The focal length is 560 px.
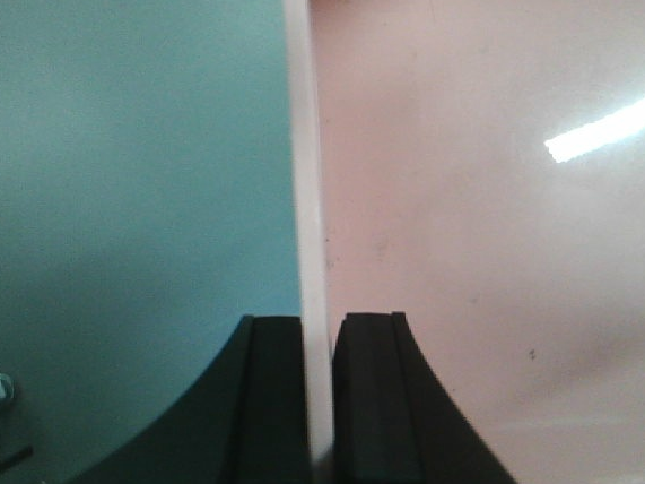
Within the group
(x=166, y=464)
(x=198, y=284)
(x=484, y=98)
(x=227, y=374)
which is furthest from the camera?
(x=198, y=284)

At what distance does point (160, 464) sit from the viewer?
2.79 inches

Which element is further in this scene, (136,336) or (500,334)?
(136,336)

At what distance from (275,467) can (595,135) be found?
0.595ft

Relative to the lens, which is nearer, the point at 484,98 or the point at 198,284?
the point at 484,98

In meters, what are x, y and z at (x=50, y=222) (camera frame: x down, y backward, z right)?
(-0.039, -1.092, -0.527)

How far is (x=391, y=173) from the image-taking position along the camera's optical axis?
0.687 feet

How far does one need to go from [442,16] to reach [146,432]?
0.607 feet

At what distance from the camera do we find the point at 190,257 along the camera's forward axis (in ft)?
3.588

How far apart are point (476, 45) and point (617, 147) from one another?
64mm

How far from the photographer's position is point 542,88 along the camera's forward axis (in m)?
0.206

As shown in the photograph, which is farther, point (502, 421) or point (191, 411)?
point (502, 421)

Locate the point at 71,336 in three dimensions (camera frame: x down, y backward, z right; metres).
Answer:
(0.197, -1.198, -0.527)

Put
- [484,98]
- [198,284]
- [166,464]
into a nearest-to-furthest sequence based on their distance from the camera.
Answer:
[166,464] → [484,98] → [198,284]

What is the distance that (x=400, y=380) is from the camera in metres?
0.092

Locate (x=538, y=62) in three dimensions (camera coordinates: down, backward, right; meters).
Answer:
(-0.067, -0.205, 0.080)

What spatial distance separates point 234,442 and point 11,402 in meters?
1.395

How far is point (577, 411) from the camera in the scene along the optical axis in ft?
0.694

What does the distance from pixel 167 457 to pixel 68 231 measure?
1.140 metres

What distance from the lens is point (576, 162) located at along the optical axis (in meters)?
0.206

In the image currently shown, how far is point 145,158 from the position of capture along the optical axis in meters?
1.058

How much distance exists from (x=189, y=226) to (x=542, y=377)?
0.944m

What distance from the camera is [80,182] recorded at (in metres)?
1.065
